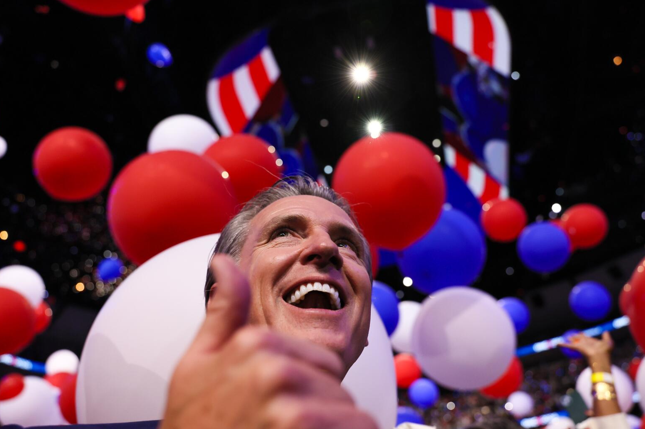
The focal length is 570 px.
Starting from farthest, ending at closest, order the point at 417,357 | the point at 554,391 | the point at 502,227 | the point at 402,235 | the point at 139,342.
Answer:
the point at 554,391 > the point at 502,227 > the point at 417,357 > the point at 402,235 > the point at 139,342

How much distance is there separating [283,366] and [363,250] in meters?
0.82

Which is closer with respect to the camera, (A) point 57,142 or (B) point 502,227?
(A) point 57,142

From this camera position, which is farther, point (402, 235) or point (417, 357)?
point (417, 357)

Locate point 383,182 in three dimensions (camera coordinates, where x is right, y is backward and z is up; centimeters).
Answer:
(29, -273, 15)

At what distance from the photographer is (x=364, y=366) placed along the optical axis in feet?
5.23

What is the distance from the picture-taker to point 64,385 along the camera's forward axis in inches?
126

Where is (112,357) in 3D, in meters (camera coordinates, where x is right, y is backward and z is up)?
(-0.54, -1.48, -0.37)

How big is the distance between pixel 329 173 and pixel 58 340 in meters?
7.15

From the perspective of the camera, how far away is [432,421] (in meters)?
13.2

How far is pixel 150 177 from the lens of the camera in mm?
2229

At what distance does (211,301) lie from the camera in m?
0.47

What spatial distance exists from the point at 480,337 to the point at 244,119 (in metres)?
3.75

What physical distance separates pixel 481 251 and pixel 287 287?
3.15 metres

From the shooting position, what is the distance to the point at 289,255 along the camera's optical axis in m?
1.04

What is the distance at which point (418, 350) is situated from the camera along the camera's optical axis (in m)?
3.54

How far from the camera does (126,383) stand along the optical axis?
143 cm

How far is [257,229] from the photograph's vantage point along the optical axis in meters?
1.16

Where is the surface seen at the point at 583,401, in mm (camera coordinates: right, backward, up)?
(1071, -2291, -770)

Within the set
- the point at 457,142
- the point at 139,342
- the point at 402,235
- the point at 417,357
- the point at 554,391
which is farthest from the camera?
the point at 554,391

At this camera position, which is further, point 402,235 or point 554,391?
point 554,391

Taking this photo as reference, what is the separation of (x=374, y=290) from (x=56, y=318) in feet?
32.4

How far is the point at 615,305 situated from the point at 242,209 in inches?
476
